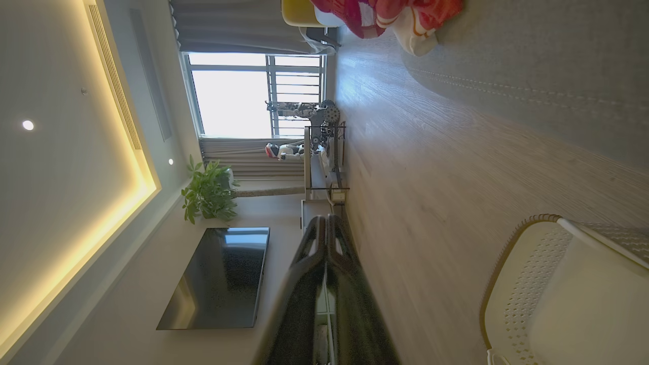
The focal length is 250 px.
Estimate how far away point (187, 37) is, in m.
3.434
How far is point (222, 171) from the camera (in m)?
3.406
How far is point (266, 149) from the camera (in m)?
3.347
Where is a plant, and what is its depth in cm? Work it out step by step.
Position in the image: (208, 193)
Edge pixels: (182, 190), (231, 186)
Apparent span = sqrt((231 - 182)^2 + (190 - 186)^2) = 49 px
Physical span: about 68.2 cm
Distance from the camera = focal length * physical span / apparent span = 250 * 68.2 / 49 = 348.0 cm
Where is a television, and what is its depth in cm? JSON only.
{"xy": [215, 297], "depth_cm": 221.4}
